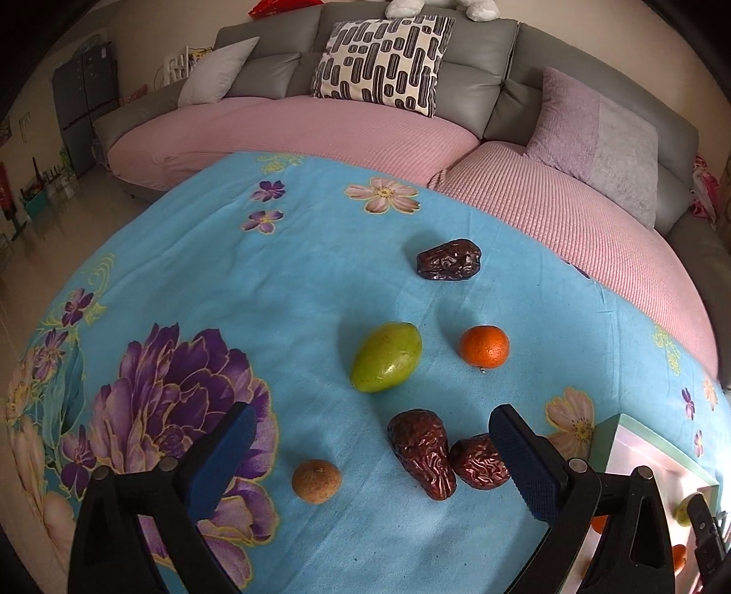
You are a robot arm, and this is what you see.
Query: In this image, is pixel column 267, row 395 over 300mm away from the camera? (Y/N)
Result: N.
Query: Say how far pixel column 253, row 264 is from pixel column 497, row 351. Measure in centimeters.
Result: Close to 20.6cm.
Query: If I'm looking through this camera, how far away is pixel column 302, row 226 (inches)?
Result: 10.2in.
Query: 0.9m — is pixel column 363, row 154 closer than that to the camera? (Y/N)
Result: Y.
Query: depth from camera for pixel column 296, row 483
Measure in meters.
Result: The camera is 0.124m from pixel column 296, row 483.
